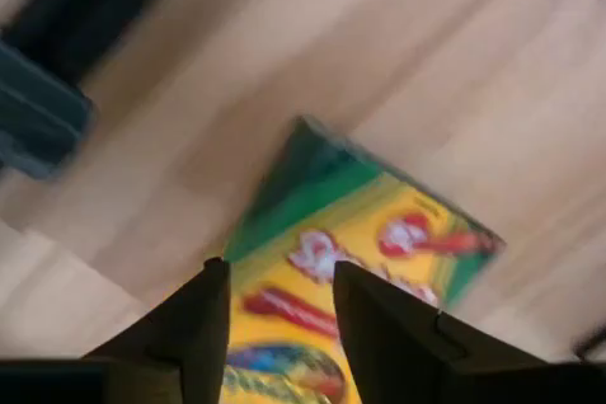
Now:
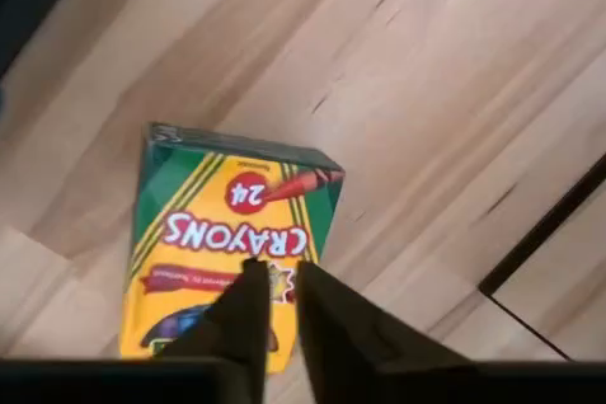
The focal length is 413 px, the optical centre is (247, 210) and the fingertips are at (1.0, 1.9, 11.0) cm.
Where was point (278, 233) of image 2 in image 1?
[408, 284]
